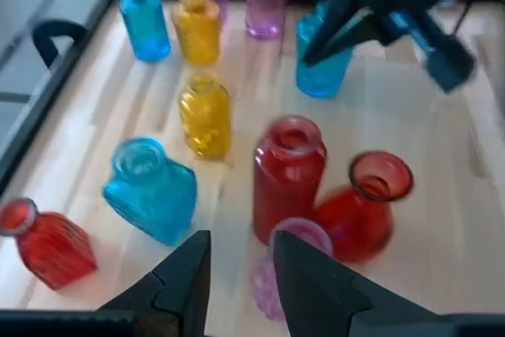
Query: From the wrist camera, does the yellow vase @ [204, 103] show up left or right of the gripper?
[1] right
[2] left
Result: 2
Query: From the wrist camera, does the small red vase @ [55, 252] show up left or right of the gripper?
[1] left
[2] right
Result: 1
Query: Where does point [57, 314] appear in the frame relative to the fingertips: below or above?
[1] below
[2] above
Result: 1
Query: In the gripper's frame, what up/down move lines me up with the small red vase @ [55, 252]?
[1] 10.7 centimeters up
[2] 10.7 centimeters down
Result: 2
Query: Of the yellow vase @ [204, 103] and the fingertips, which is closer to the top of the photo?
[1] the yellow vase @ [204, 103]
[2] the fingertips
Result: 1
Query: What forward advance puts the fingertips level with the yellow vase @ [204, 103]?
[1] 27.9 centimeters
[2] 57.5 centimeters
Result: 1
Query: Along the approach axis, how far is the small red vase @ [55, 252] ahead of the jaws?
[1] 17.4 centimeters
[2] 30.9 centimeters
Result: 1
